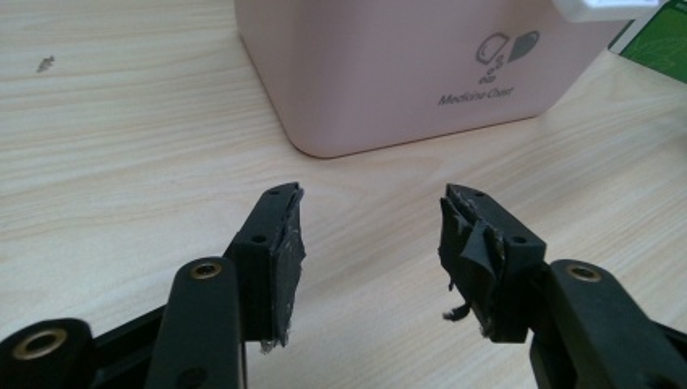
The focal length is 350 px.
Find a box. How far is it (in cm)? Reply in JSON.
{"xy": [388, 72], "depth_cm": 15.9}
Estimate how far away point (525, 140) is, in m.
0.245
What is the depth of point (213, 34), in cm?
24.9
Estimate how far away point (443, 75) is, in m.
0.176
